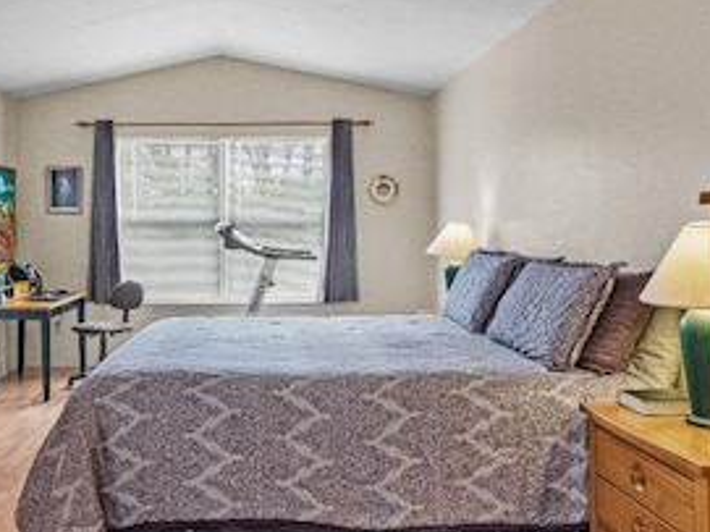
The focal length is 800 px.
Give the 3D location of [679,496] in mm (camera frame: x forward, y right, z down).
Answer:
(2060, 760, 542)

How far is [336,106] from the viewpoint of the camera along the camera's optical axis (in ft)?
21.1

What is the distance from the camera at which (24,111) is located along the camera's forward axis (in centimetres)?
614

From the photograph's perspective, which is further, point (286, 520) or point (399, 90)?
point (399, 90)

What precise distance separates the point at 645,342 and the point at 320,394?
1107mm

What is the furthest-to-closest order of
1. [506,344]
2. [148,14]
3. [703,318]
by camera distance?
[148,14], [506,344], [703,318]

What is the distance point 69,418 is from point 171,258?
3.96 meters

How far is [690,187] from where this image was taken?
2.87 meters

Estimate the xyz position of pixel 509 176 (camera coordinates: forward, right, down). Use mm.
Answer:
(4727, 868, -527)

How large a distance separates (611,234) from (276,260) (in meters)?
3.10

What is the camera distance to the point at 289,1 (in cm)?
454

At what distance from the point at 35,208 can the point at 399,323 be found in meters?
3.67

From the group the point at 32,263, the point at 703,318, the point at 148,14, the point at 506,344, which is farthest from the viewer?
the point at 32,263

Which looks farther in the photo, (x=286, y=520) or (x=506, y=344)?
(x=506, y=344)

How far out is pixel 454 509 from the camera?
8.54ft

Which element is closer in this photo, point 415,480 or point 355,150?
point 415,480

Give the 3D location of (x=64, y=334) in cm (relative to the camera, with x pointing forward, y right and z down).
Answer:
(621, -234, 54)

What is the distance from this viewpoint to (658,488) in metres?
2.16

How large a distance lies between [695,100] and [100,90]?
474 cm

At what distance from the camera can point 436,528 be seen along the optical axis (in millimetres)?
2615

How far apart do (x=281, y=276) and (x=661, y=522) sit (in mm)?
4621

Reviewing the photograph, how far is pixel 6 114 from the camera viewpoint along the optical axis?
595 cm

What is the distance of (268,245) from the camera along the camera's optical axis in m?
6.43
